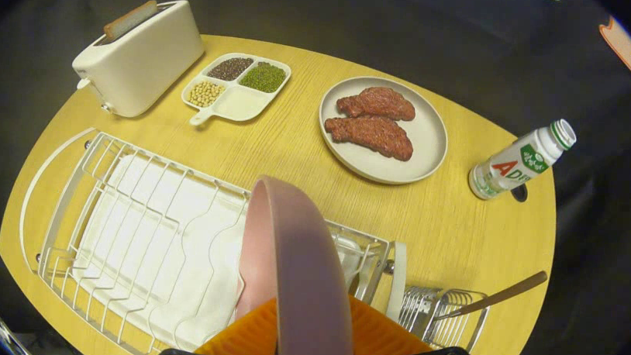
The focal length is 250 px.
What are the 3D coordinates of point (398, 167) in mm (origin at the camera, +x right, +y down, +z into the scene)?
(118, -17, 349)

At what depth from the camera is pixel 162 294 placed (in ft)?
0.794

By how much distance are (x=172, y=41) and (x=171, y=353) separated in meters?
0.477

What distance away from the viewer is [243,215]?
290 millimetres

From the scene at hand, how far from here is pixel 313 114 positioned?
0.389 meters

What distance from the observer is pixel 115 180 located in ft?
0.984

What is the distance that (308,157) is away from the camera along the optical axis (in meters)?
0.350

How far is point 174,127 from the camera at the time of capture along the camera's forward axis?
1.178 ft

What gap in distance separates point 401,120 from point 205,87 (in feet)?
1.109

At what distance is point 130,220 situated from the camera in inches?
10.90

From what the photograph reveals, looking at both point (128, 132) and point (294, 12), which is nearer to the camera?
point (128, 132)

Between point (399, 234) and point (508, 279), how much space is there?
0.709 ft

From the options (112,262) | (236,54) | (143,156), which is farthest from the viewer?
(236,54)

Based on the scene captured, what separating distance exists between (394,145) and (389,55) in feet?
0.808

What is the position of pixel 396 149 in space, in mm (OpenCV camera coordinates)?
(115, -46, 349)

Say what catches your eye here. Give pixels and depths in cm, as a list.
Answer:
- spoon (496, 296): 17.0 cm
- bare tabletop (277, 139): 36.0 cm
- pink plate (296, 280): 8.3 cm
- dish rack (136, 249): 26.2 cm
- basket (442, 315): 21.1 cm

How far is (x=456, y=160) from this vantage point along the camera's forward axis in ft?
1.219
